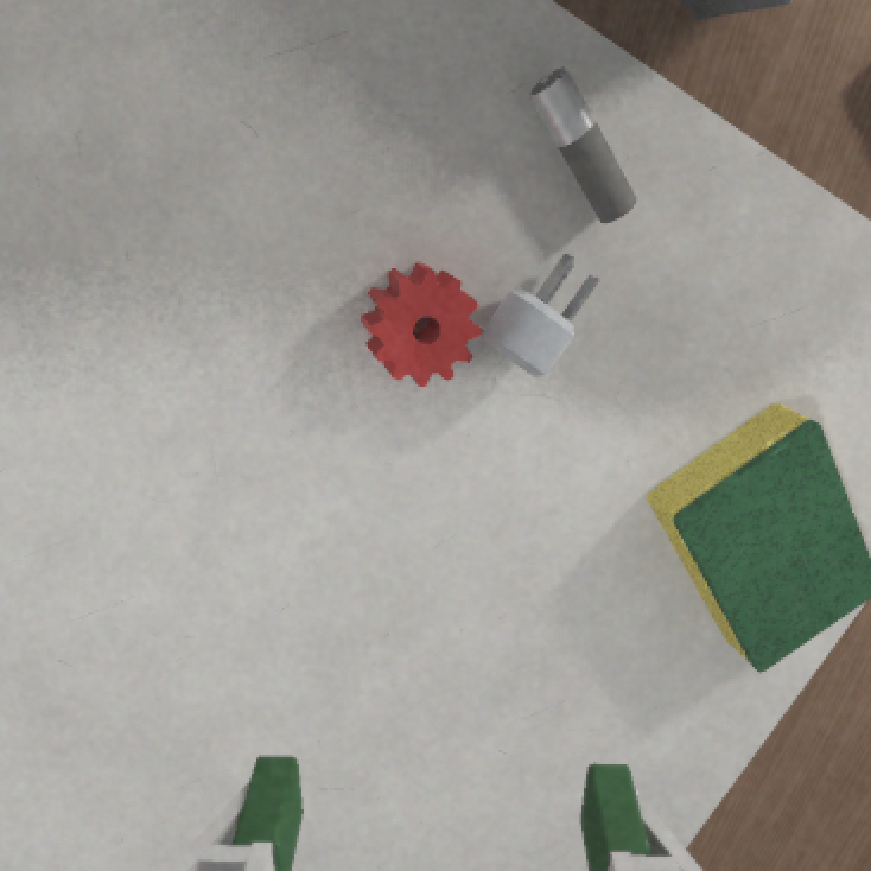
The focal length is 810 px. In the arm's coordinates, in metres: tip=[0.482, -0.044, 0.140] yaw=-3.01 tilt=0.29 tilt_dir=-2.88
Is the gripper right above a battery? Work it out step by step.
Battery: at (582, 145)
Where the gripper would land: (292, 393)
Offset right in the image ≈ 0.100 m
Offset up in the image ≈ 0.082 m
Image right, in the arm's axes = (cos(yaw), sin(yaw)) = (cos(-3.01), sin(-3.01)) = (-0.991, -0.131)
Image up, in the arm's axes = (-sin(yaw), cos(yaw)) = (0.131, -0.991)
Move = offset right × image right + offset up × image up = 0.100 × (-0.991, -0.131) + 0.082 × (0.131, -0.991) = (-0.088, -0.094) m
Target = tip + move = (0.482, -0.044) + (-0.088, -0.094) = (0.394, -0.138) m
Distance to move = √((-0.088)² + (-0.094)²) = 0.129 m
Lined up (within 0.02 m)? 0.129 ≥ 0.02, so no
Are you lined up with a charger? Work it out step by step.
Charger: at (537, 323)
Where the gripper would land: (292, 393)
Offset right in the image ≈ 0.083 m
Offset up in the image ≈ 0.027 m
Image right, in the arm's axes = (cos(yaw), sin(yaw)) = (cos(-3.01), sin(-3.01)) = (-0.991, -0.131)
Image up, in the arm's axes = (-sin(yaw), cos(yaw)) = (0.131, -0.991)
Move = offset right × image right + offset up × image up = 0.083 × (-0.991, -0.131) + 0.027 × (0.131, -0.991) = (-0.079, -0.038) m
Target = tip + move = (0.482, -0.044) + (-0.079, -0.038) = (0.403, -0.082) m
Distance to move = √((-0.079)² + (-0.038)²) = 0.088 m
Lined up (within 0.02 m)? 0.088 ≥ 0.02, so no
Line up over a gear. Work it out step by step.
Gear: at (437, 331)
Where the gripper would land: (292, 393)
Offset right in the image ≈ 0.051 m
Offset up in the image ≈ 0.024 m
Image right, in the arm's axes = (cos(yaw), sin(yaw)) = (cos(-3.01), sin(-3.01)) = (-0.991, -0.131)
Image up, in the arm's axes = (-sin(yaw), cos(yaw)) = (0.131, -0.991)
Move = offset right × image right + offset up × image up = 0.051 × (-0.991, -0.131) + 0.024 × (0.131, -0.991) = (-0.047, -0.030) m
Target = tip + move = (0.482, -0.044) + (-0.047, -0.030) = (0.435, -0.074) m
Distance to move = √((-0.047)² + (-0.030)²) = 0.056 m
Lined up before moving (within 0.02 m)? 0.056 ≥ 0.02, so no
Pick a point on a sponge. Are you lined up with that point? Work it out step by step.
Sponge: at (767, 535)
Where the gripper would land: (292, 393)
Offset right in the image ≈ 0.195 m
Offset up in the image ≈ -0.067 m
Image right, in the arm's axes = (cos(yaw), sin(yaw)) = (cos(-3.01), sin(-3.01)) = (-0.991, -0.131)
Image up, in the arm's axes = (-sin(yaw), cos(yaw)) = (0.131, -0.991)
Move = offset right × image right + offset up × image up = 0.195 × (-0.991, -0.131) + (-0.067) × (0.131, -0.991) = (-0.202, 0.041) m
Target = tip + move = (0.482, -0.044) + (-0.202, 0.041) = (0.280, -0.003) m
Distance to move = √((-0.202)² + 0.041²) = 0.206 m
Lined up (within 0.02 m)? 0.206 ≥ 0.02, so no
